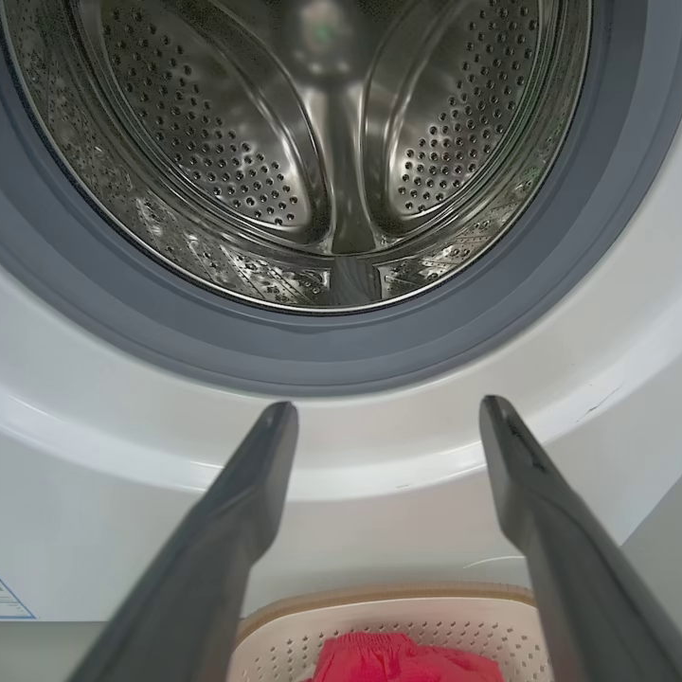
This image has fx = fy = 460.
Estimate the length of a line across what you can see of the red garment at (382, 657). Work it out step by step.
True size ≈ 12.2 cm
Opposite edges: (319, 657), (484, 657)
Apparent size = 484 − 319 = 165 px
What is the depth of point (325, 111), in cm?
45.4
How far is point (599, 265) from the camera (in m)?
0.241
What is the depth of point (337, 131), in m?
0.469
